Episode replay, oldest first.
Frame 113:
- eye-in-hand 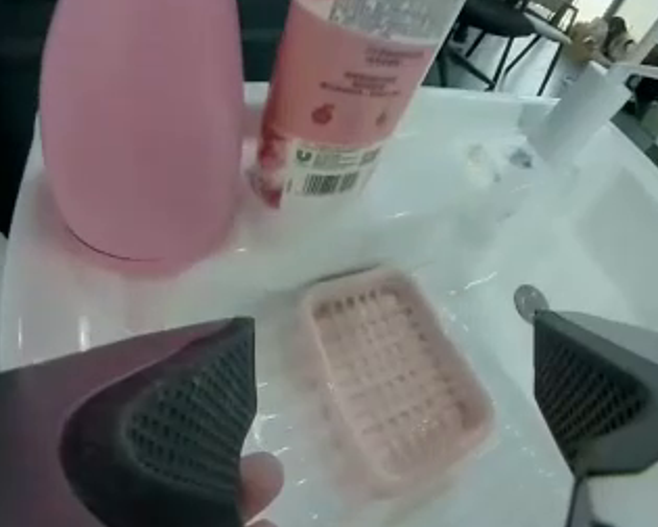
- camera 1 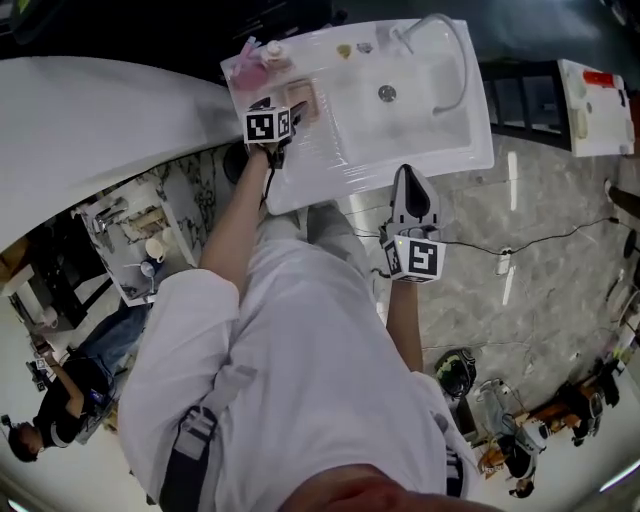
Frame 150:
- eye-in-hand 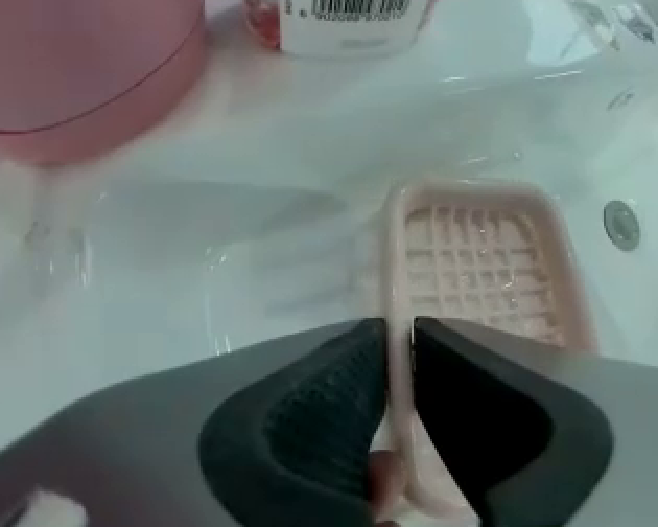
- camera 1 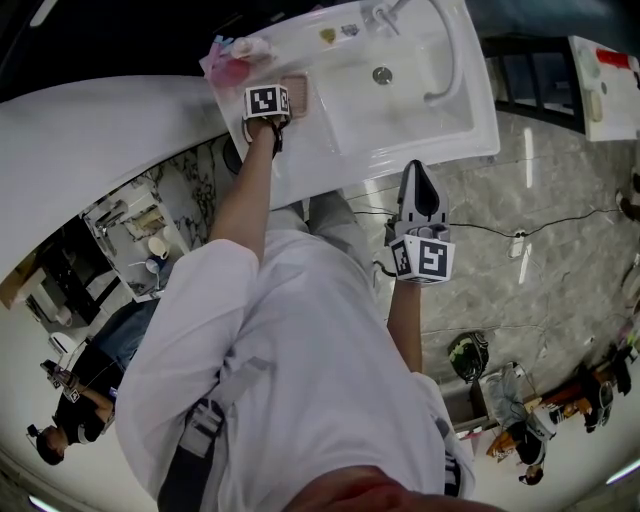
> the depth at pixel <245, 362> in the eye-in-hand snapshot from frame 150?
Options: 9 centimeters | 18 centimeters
9 centimeters
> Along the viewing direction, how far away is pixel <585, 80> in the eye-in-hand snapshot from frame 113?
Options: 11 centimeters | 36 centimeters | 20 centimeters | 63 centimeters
20 centimeters
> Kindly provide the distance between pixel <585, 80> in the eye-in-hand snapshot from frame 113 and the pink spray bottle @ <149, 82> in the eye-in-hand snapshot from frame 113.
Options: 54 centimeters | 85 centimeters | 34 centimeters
34 centimeters
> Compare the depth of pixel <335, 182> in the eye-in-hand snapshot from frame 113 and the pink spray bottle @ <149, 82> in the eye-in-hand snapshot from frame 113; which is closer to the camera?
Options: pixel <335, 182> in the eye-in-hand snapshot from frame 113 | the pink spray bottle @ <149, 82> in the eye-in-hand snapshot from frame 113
the pink spray bottle @ <149, 82> in the eye-in-hand snapshot from frame 113
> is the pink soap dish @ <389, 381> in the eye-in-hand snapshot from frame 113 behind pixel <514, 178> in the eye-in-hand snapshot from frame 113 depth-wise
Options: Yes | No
No
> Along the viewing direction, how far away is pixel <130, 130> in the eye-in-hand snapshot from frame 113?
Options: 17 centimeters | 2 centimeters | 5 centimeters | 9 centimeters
9 centimeters
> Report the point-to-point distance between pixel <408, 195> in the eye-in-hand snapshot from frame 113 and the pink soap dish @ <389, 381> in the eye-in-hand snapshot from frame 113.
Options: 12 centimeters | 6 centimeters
12 centimeters
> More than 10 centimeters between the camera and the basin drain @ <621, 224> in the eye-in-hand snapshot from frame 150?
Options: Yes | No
Yes
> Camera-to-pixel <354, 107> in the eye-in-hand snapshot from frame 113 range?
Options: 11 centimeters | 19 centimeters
11 centimeters
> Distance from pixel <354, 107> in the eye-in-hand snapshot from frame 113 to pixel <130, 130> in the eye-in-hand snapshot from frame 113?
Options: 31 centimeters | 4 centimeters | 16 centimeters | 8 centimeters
8 centimeters
